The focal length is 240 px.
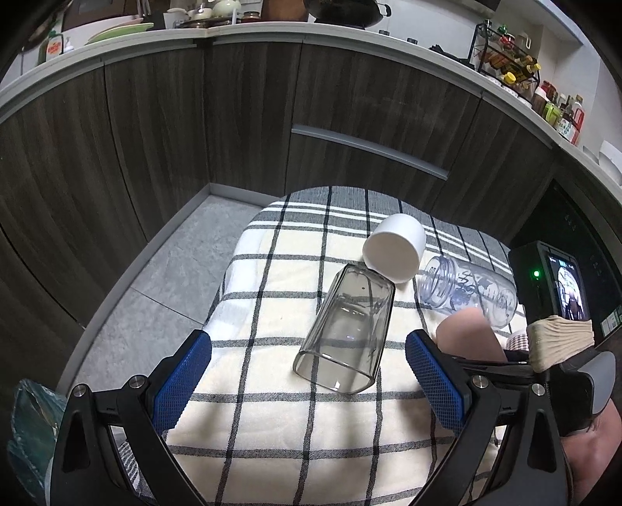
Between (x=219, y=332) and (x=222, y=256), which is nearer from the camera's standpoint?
(x=219, y=332)

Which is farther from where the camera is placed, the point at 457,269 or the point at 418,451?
the point at 457,269

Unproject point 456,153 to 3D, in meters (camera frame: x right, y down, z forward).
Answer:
(0.509, -0.377, 0.642)

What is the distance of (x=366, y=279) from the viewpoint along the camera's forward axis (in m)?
0.193

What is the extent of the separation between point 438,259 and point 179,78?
0.906 meters

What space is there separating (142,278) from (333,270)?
2.679 ft

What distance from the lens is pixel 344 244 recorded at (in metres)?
0.306

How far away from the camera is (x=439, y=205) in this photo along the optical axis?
80.4 centimetres

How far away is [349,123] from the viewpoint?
0.694m

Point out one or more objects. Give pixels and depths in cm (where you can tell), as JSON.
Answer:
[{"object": "black wok", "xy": [342, 9]}, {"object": "green dish-soap bottle", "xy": [54, 46]}, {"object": "pale countertop", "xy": [350, 39]}, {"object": "long grey bar handle", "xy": [369, 148], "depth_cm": 73.6}]

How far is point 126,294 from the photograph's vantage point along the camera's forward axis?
69.4cm

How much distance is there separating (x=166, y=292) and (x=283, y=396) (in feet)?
2.453

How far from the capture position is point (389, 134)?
2.238 feet

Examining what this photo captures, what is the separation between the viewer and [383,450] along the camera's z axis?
15.1cm

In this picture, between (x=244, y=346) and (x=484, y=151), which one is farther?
(x=484, y=151)

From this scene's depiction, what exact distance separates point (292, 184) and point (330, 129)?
0.941 ft

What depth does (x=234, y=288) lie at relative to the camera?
24.1 cm

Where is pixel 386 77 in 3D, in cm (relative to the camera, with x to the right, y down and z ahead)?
(23.8, -57.2, 53.9)
